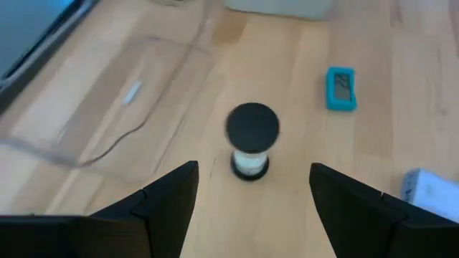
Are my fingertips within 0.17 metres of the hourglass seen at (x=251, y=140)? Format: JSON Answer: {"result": true}
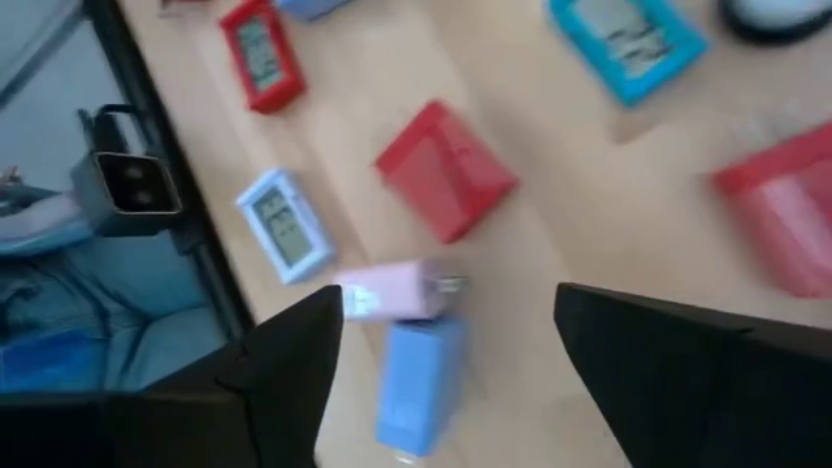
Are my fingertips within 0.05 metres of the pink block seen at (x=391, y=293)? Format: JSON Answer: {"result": false}
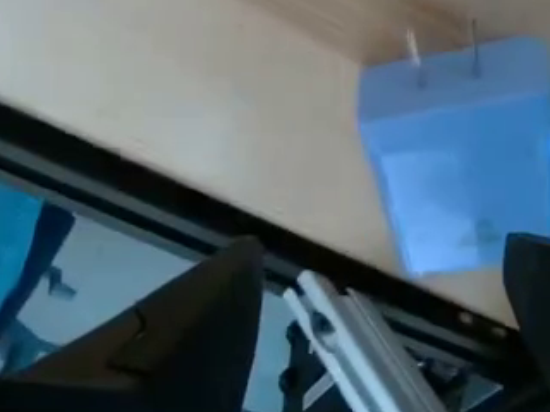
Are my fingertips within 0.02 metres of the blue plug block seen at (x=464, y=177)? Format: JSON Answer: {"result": false}
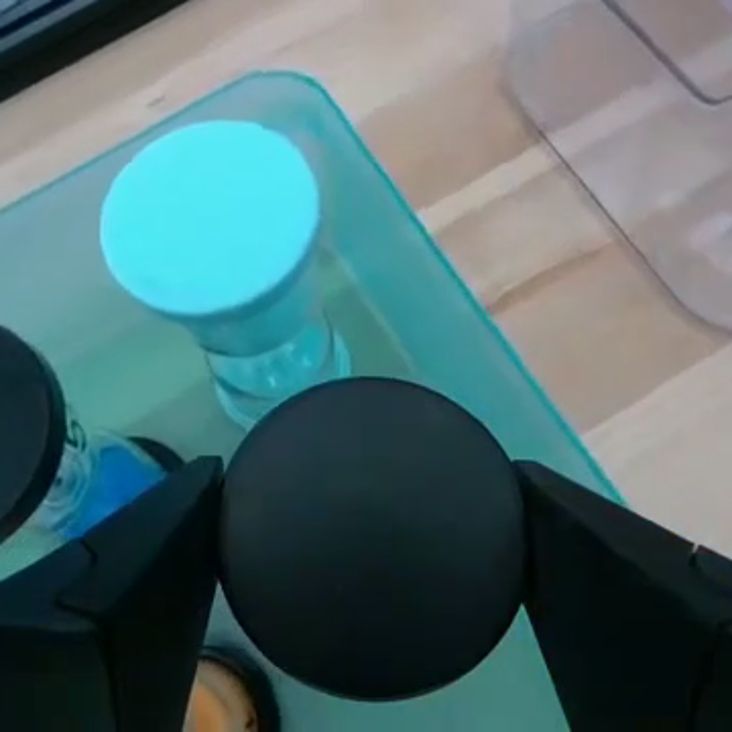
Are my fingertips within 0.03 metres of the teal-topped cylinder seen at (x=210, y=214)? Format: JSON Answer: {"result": false}
